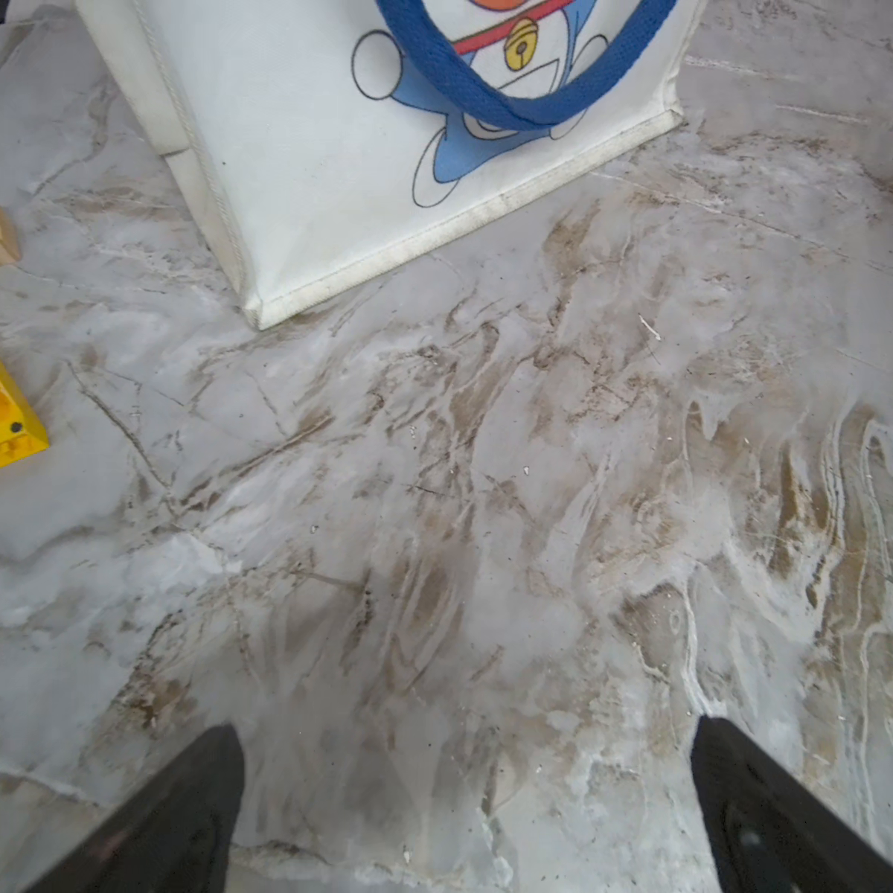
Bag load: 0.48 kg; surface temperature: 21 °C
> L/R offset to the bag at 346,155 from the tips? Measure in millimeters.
left: 58
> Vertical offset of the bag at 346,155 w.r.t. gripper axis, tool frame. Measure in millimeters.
up: 102
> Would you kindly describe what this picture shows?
A grey and brown marbled surface is seen from above, with a cartoon-printed bag at the top, a yellow object at the left edge and two dark gripper fingers at the bottom.
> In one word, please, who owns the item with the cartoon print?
Unknown
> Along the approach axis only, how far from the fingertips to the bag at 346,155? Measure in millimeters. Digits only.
205
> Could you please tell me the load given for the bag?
It is 0.48 kg.
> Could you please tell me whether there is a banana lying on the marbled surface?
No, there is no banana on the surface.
